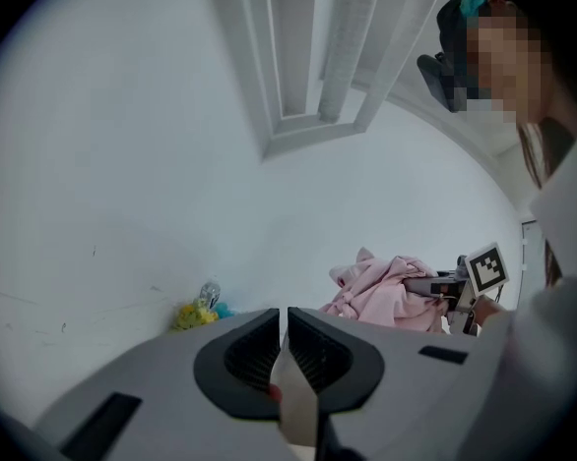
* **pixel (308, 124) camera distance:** 78.7 cm
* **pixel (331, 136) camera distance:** 77.2 cm
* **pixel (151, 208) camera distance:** 24.5 cm
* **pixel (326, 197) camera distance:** 71.8 cm
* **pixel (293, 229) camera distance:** 69.5 cm
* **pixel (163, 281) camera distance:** 31.9 cm
